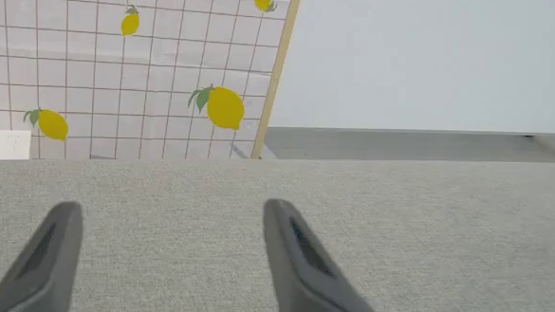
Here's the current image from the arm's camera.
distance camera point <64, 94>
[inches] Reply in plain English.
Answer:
Estimated at 28.6 inches.
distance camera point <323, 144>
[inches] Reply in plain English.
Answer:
Estimated at 48.1 inches.
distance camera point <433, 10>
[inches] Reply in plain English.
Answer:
Estimated at 45.5 inches.
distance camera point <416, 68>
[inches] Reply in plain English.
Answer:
Estimated at 48.2 inches.
